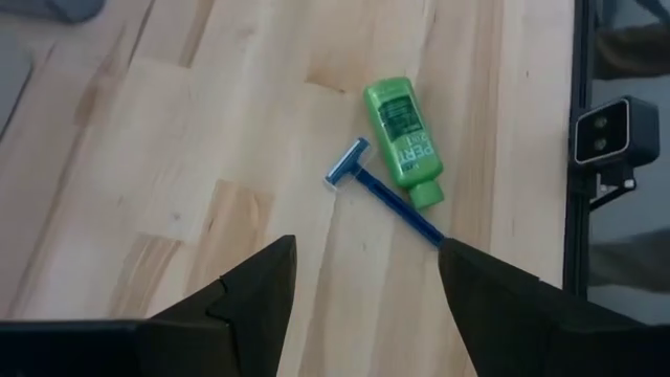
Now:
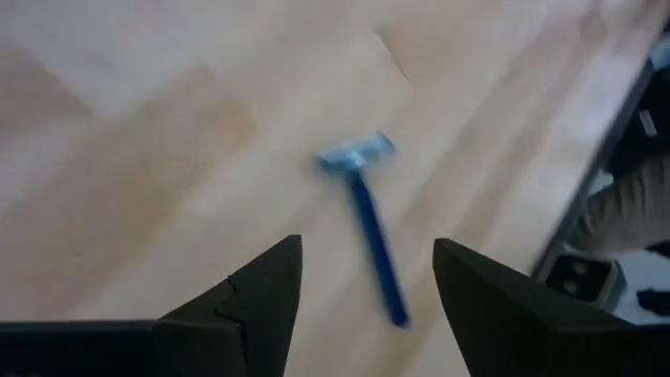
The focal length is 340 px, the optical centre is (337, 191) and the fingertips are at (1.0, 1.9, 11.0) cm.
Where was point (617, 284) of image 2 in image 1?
[638, 117]
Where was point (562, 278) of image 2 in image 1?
[593, 140]
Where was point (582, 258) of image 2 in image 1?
[598, 111]
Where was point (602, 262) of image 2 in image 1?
[616, 103]
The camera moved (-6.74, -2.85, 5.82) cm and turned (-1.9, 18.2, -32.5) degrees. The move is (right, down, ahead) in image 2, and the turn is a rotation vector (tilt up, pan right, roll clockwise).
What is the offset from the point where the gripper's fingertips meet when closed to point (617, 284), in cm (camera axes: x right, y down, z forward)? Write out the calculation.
Same point in image 1: (638, 117)
Lens distortion: small
Without the rotation = (638, 117) rotated by (1.9, -18.2, 32.5) degrees = (484, 236)
Parallax in x = 484 - 617 = -133 px
Pixels from centre = 484 - 337 = 147 px
Depth = (focal length * move right - pixels from centre * move ahead) / parallax = (340 * (-6.74) - 147 * 5.82) / (-133) = (-2291.6 - 855.54) / (-133) = -3147.14 / (-133) = 23.7 cm
Right of the camera ≈ 19.7 cm
Down from the camera ≈ 6.5 cm
Offset = (right, down, depth) - fingertips = (19.7, 6.5, 23.7) - (1.0, 1.9, 11.0) = (18.7, 4.6, 12.7) cm
Is that point where the fingertips would close? no
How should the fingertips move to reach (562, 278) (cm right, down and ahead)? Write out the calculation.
Same point in image 1: (593, 140)
Lens distortion: small
Without the rotation = (593, 140) rotated by (1.9, -18.2, 32.5) degrees = (449, 234)
Parallax in x = 449 - 562 = -113 px
Pixels from centre = 449 - 337 = 112 px
Depth = (focal length * move right - pixels from centre * move ahead) / parallax = (340 * (-6.74) - 112 * 5.82) / (-113) = (-2291.6 - 651.84) / (-113) = -2943.44 / (-113) = 26.0 cm
Right of the camera ≈ 17.4 cm
Down from the camera ≈ 6.7 cm
Offset = (right, down, depth) - fingertips = (17.4, 6.7, 26.0) - (1.0, 1.9, 11.0) = (16.4, 4.8, 15.0) cm
Is that point where the fingertips would close? no
